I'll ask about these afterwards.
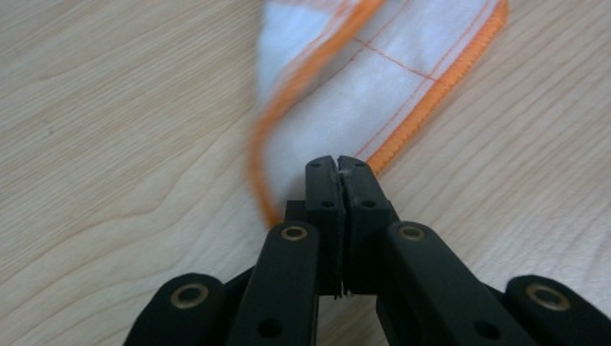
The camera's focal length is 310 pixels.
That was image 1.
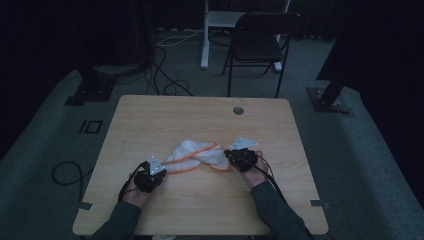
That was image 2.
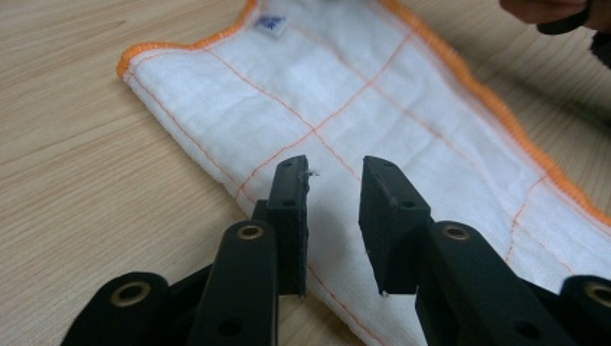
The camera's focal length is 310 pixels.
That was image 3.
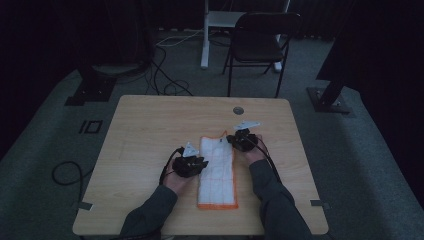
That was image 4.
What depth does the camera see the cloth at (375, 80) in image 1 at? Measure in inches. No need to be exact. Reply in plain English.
It's 5 in away.

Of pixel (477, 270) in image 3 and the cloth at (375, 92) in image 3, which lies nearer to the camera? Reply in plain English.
Pixel (477, 270) in image 3, by the look of it.

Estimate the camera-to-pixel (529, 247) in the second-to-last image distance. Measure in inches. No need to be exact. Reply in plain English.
Close to 6 in.

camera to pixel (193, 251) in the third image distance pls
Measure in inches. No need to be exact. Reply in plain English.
I'd estimate 5 in.

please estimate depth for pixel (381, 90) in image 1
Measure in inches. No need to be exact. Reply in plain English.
Roughly 5 in.

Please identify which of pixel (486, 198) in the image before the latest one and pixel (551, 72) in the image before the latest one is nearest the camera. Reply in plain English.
Should be pixel (486, 198) in the image before the latest one.

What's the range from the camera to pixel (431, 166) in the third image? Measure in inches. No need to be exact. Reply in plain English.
It's 6 in away.

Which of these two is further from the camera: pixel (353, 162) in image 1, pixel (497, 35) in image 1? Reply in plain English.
Pixel (497, 35) in image 1 lies farther out.

